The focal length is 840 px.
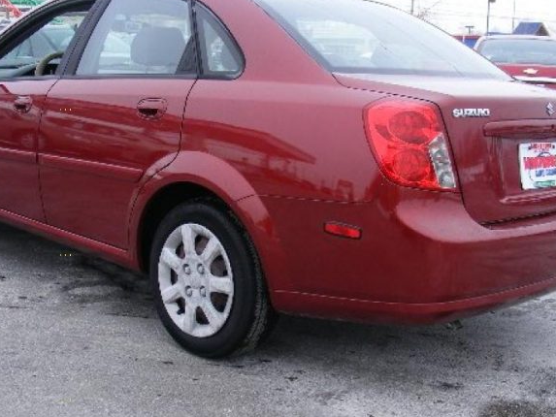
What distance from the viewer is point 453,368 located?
3.63 m

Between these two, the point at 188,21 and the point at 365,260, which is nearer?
the point at 365,260

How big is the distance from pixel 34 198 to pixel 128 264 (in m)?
0.82

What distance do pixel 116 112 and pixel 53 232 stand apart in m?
0.86

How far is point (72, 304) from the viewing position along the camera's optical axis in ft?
14.0

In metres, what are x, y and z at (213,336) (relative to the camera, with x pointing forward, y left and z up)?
(3.51, 0.27, -0.54)

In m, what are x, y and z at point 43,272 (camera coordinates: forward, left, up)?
(4.85, 1.37, -0.37)

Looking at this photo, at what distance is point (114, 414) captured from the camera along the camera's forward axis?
3.02m

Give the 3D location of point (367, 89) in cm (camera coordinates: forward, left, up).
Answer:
(311, -33, 44)

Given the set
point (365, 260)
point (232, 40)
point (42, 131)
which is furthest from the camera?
point (42, 131)

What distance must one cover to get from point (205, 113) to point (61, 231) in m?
1.25

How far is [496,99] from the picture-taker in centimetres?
322

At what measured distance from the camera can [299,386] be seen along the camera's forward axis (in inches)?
132

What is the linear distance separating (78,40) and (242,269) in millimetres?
1707

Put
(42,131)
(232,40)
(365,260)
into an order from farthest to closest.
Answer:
(42,131) > (232,40) > (365,260)

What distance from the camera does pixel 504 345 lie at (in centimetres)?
397

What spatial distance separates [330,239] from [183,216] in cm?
77

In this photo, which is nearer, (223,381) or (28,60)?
(223,381)

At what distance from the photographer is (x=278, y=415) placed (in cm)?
308

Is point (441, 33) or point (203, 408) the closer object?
point (203, 408)

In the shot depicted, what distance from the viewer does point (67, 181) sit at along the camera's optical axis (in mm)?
4120

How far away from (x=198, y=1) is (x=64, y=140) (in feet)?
3.16

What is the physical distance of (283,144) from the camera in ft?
10.4
